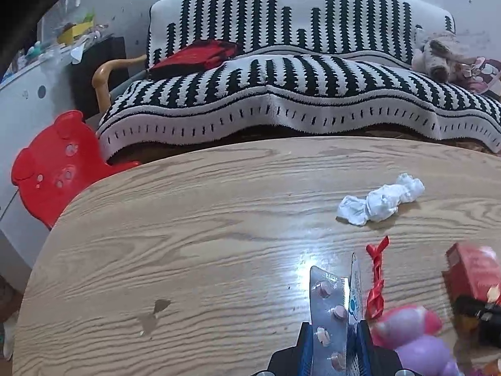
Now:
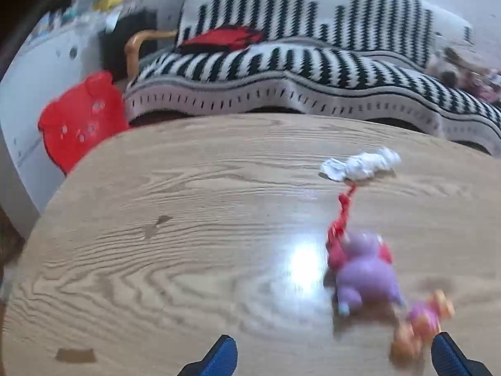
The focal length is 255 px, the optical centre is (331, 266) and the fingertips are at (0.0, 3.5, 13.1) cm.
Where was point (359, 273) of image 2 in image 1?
[413, 358]
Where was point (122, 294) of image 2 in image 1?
out of view
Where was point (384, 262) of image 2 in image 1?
[433, 337]
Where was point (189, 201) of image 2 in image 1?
[188, 276]
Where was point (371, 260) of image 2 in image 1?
[420, 340]
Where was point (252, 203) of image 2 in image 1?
[265, 272]
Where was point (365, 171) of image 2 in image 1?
[390, 210]
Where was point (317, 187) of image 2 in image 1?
[337, 238]
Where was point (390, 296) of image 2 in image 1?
[447, 375]
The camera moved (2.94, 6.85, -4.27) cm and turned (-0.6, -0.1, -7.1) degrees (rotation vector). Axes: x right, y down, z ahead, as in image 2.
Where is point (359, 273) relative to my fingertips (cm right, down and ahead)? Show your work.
In image 1: (413, 358)
Lens distortion: too large to triangulate
Estimated depth ≈ 20.9 cm
Right of the camera = (x - centre x) * depth / focal length = (359 - 331) * 20.9 / 255 = 2.3 cm
Down from the camera = (y - centre y) * depth / focal length = (273 - 266) * 20.9 / 255 = 0.6 cm
From the fingertips = (right, down, depth) - fingertips = (2.3, 0.6, 20.9) - (0.0, 3.5, 13.1) = (2.3, -2.9, 7.8) cm
Between the fingers? no
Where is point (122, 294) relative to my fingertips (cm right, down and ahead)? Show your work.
In image 1: out of view, so can't triangulate
Estimated depth ≈ 18.7 cm
Right of the camera ≈ -20.7 cm
Down from the camera ≈ 2.8 cm
From the fingertips = (right, down, depth) - fingertips = (-20.7, 2.8, 18.7) - (0.0, 3.5, 13.1) = (-20.7, -0.7, 5.6) cm
Between the fingers? no
